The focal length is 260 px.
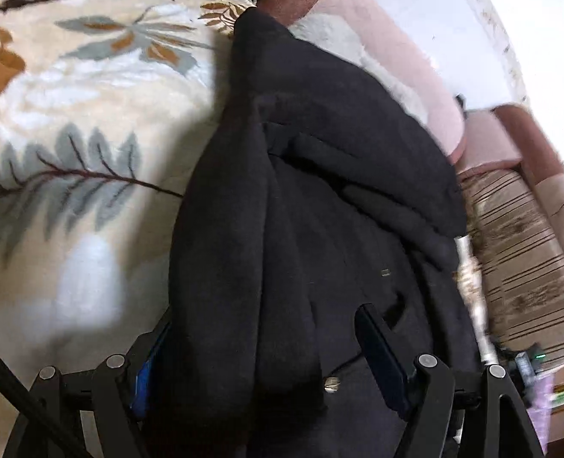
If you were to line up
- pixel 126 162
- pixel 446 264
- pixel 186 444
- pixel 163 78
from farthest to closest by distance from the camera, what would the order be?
1. pixel 446 264
2. pixel 163 78
3. pixel 126 162
4. pixel 186 444

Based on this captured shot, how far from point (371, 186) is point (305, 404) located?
0.183 metres

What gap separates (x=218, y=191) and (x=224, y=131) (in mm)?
47

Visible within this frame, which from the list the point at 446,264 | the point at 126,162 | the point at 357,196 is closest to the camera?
the point at 126,162

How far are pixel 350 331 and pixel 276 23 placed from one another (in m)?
0.300

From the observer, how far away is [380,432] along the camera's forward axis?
0.122 m

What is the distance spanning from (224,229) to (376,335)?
0.068 metres

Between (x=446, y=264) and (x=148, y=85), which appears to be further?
(x=446, y=264)

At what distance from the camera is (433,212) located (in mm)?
290

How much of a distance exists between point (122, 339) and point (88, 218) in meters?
0.058

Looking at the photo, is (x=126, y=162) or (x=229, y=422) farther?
(x=126, y=162)

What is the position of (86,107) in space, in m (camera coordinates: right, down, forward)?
(-0.107, -0.069, 0.104)

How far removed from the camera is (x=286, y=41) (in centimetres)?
20.7

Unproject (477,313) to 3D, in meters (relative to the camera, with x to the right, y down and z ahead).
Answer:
(0.510, 0.214, 0.519)

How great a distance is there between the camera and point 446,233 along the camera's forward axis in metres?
0.337

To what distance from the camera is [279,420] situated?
3.13 inches

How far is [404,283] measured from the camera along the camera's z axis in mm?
253

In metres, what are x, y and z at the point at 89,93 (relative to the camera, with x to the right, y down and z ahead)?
(-0.112, -0.081, 0.108)

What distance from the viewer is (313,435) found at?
7.9 cm

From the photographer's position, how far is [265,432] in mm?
77

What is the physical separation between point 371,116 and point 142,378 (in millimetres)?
248

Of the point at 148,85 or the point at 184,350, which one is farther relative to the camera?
the point at 148,85

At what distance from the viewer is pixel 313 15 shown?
305 mm
